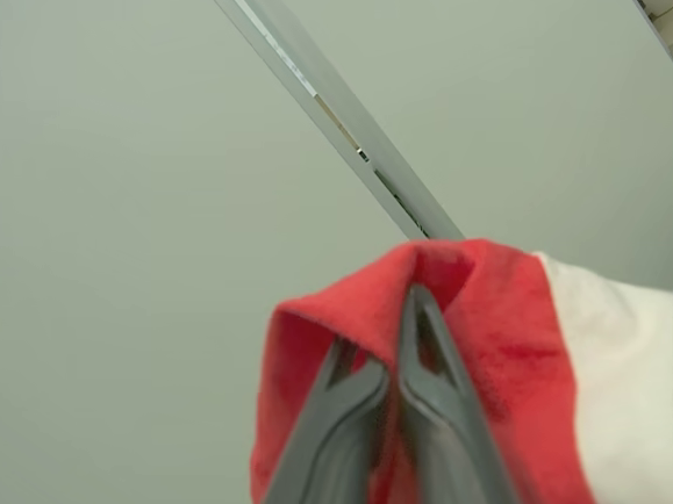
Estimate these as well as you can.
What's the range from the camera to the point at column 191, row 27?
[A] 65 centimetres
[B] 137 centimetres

[A]

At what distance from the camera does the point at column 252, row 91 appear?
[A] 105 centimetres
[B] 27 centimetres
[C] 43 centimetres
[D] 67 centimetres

[D]

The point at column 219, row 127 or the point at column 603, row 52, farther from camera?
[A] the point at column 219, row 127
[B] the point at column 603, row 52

[B]

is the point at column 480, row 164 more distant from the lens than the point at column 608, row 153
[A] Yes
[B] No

[B]

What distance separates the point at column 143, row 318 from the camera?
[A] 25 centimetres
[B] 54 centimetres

[B]

